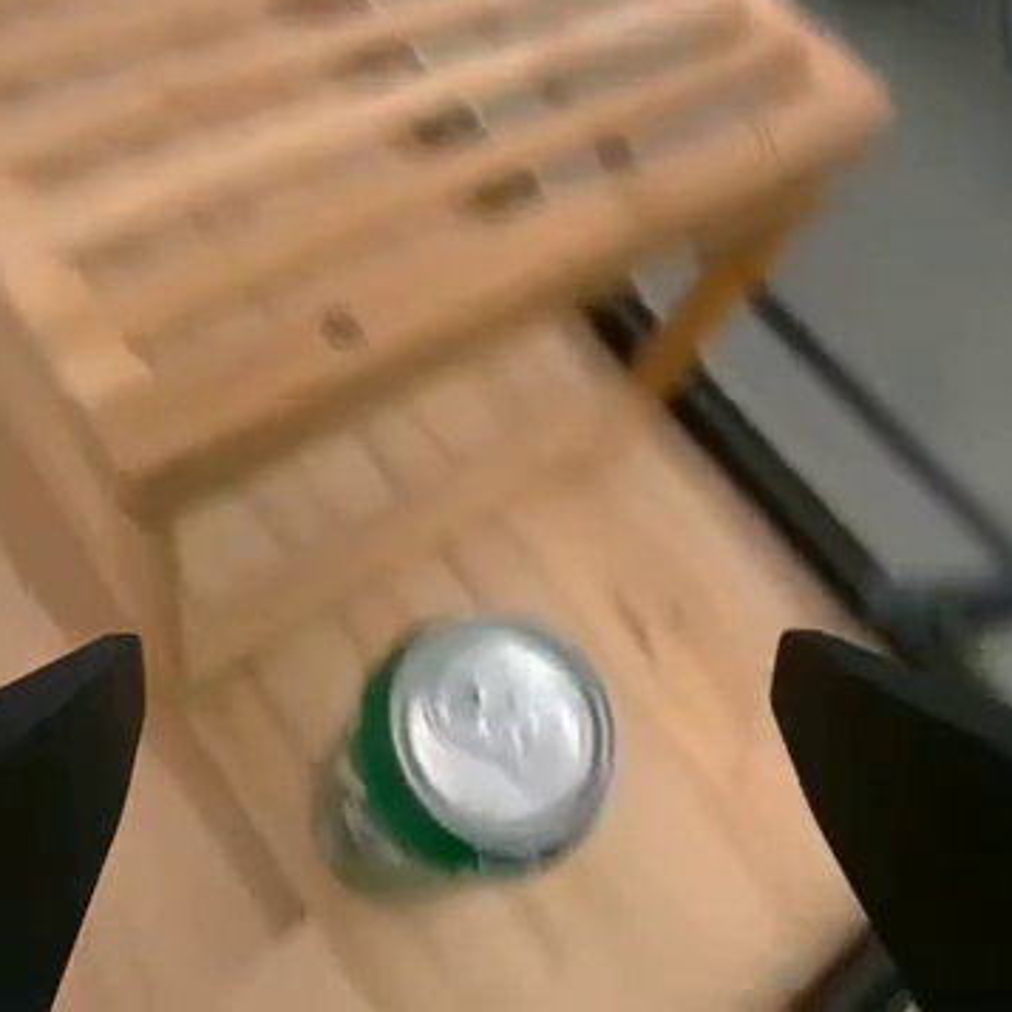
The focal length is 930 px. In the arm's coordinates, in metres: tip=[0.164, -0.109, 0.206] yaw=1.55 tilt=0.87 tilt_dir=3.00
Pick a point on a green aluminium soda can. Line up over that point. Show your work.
Green aluminium soda can: pixel (463, 783)
Going straight down, the gripper lands at: (321, 890)
Error right in the picture ≈ 0.023 m
Error up in the picture ≈ 0.010 m
Picture right, in the arm's axes = (cos(yaw), sin(yaw)) = (cos(1.55), sin(1.55)) = (0.021, 1.000)
Picture up, in the arm's axes = (-sin(yaw), cos(yaw)) = (-1.000, 0.021)
Move = error right · picture right + error up · picture up = 0.023 · (0.021, 1.000) + 0.010 · (-1.000, 0.021) = (-0.010, 0.023) m
Goal = tip + move = (0.164, -0.109) + (-0.010, 0.023) = (0.154, -0.086) m
Length of the move = √((-0.010)² + 0.023²) = 0.025 m
Lined up already (within 0.02 m)? 0.025 ≥ 0.02, so no
